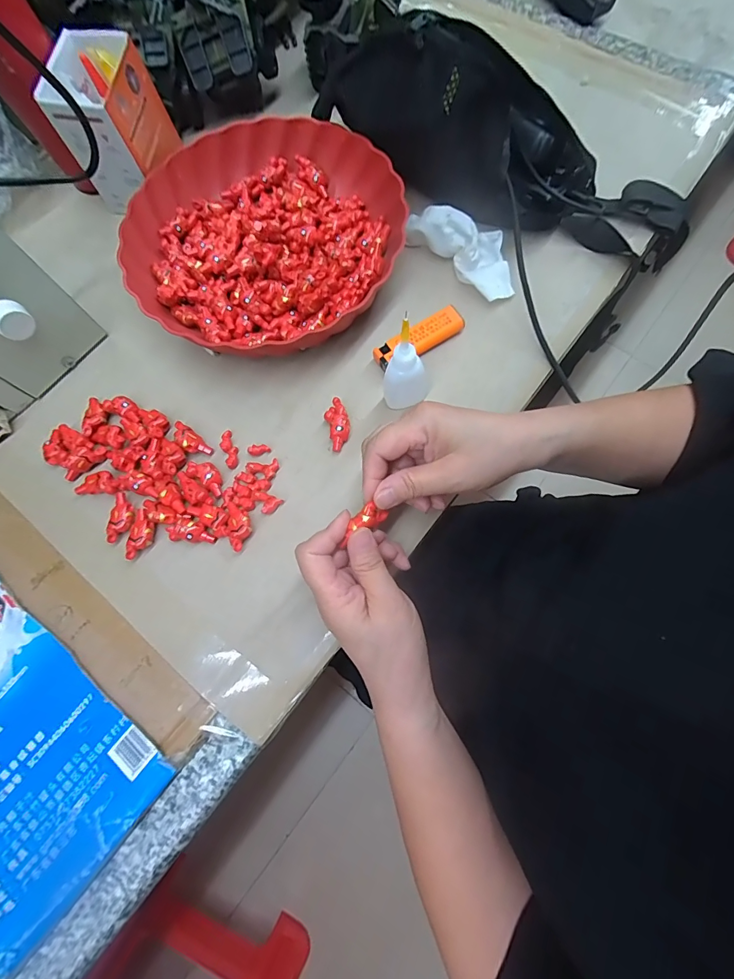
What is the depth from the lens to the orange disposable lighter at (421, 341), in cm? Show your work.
Edge pixels: (376, 363), (460, 314)
Actual span across the view ≈ 8.4 cm
Span in the image = √((460 - 376)² + (363 - 314)²) = 97 px
Focal length ≈ 400 px
Depth = focal length · actual span / span in the image = 400 · 8.4 / 97 = 34.6 cm
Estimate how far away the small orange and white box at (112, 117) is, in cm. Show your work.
Edge pixels: (61, 32), (154, 168)
Actual span across the view ≈ 15.6 cm
Span in the image = √((154 - 61)² + (168 - 32)²) = 165 px
Depth = focal length · actual span / span in the image = 400 · 15.6 / 165 = 37.8 cm
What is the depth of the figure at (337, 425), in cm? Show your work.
Edge pixels: (332, 398), (344, 444)
Actual span across the view ≈ 3.9 cm
Span in the image = √((344 - 332)² + (444 - 398)²) = 48 px
Depth = focal length · actual span / span in the image = 400 · 3.9 / 48 = 32.5 cm
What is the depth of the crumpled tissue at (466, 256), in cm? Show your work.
Edge pixels: (409, 218), (514, 293)
Actual span across the view ≈ 11.7 cm
Span in the image = √((514 - 409)² + (293 - 218)²) = 129 px
Depth = focal length · actual span / span in the image = 400 · 11.7 / 129 = 36.3 cm
